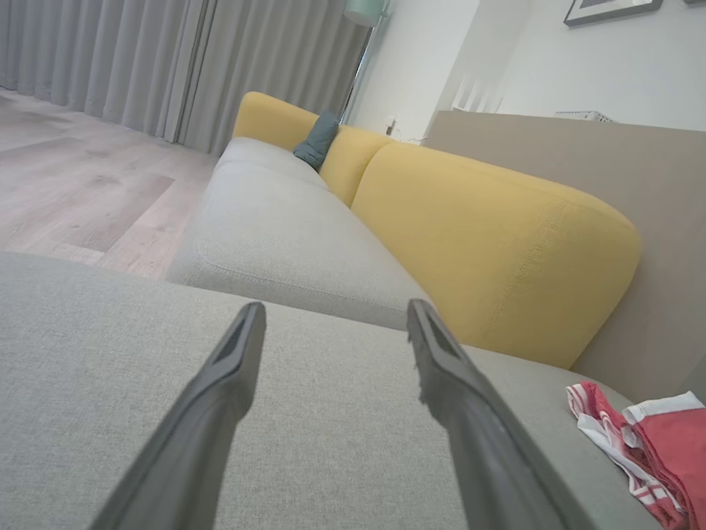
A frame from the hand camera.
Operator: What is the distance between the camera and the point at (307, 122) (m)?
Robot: ~2.681 m
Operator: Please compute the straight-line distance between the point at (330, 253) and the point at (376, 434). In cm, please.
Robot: ~50.5 cm
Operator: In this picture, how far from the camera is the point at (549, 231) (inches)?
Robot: ~27.8 in
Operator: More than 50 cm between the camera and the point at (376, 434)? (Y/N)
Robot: N
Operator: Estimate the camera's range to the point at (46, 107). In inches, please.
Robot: ~108.6 in
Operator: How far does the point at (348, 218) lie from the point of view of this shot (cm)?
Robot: ~123.2 cm
